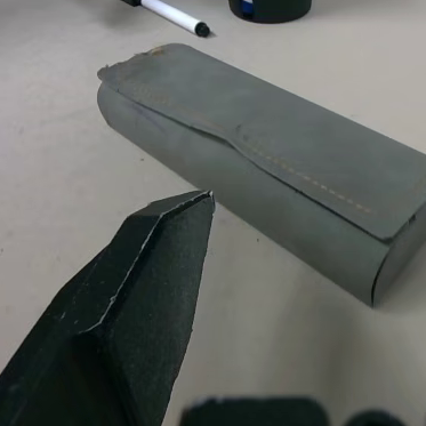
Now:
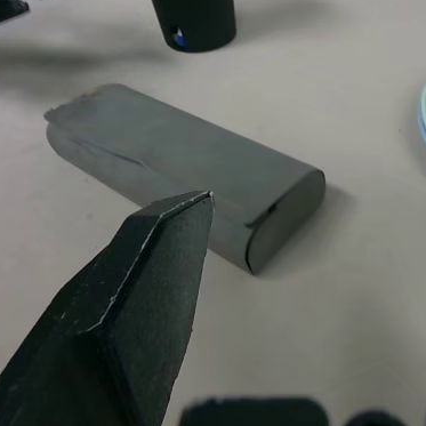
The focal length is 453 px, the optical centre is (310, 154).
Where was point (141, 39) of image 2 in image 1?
[201, 4]
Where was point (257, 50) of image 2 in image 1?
[338, 28]
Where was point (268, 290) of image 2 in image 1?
[391, 328]
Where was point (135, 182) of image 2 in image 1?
[211, 165]
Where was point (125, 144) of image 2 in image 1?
[200, 116]
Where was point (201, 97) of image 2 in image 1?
[277, 73]
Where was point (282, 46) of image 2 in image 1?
[367, 25]
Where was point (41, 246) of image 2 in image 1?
[83, 235]
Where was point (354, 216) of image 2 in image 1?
out of view
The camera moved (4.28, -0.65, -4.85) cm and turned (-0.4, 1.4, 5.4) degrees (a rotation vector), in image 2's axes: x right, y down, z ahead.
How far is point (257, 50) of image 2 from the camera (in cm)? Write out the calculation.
Match in image 1: (338, 28)
Lens distortion: small
Corrected for the turn = (338, 28) rotated by (0.4, -1.4, -5.4) degrees = (315, 23)
Shift in x = 315 - 257 = 58 px
Pixels from centre = 315 - 310 = 5 px
Depth = (focal length * move right - pixels from centre * move ahead) / shift = (453 * 4.28 - 5 * (-4.85)) / 58 = (1938.84 - (-24.25)) / 58 = 1963.09 / 58 = 33.8 cm
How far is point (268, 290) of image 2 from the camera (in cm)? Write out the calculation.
Match in image 1: (391, 328)
Lens distortion: small
Corrected for the turn = (391, 328) rotated by (0.4, -1.4, -5.4) degrees = (395, 316)
Shift in x = 395 - 268 = 127 px
Pixels from centre = 395 - 310 = 85 px
Depth = (focal length * move right - pixels from centre * move ahead) / shift = (453 * 4.28 - 85 * (-4.85)) / 127 = (1938.84 - (-412.25)) / 127 = 2351.09 / 127 = 18.5 cm
